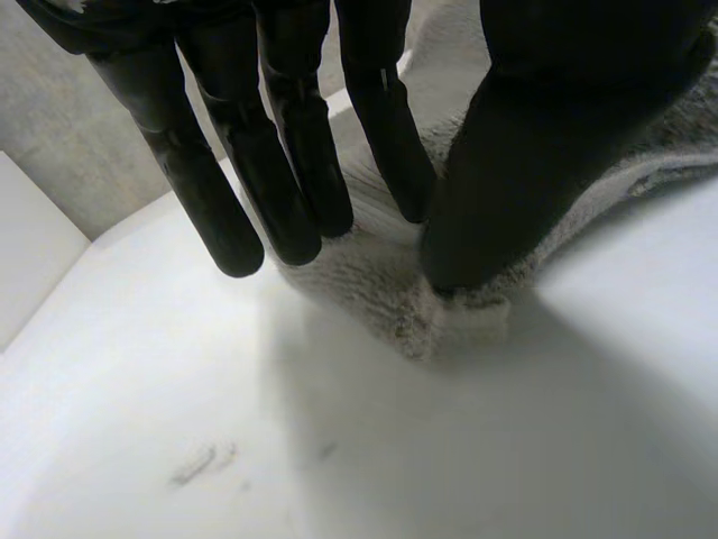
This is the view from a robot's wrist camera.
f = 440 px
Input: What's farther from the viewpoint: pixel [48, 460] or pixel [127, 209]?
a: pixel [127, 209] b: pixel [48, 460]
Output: a: pixel [127, 209]
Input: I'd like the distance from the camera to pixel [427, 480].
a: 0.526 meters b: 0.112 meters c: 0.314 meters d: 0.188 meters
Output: b: 0.112 meters
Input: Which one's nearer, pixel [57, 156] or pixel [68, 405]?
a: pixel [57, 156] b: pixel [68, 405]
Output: b: pixel [68, 405]
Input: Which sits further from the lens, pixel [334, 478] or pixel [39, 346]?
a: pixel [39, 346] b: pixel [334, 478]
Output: a: pixel [39, 346]
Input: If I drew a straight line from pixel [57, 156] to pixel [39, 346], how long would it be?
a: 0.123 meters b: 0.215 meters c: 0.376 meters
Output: c: 0.376 meters
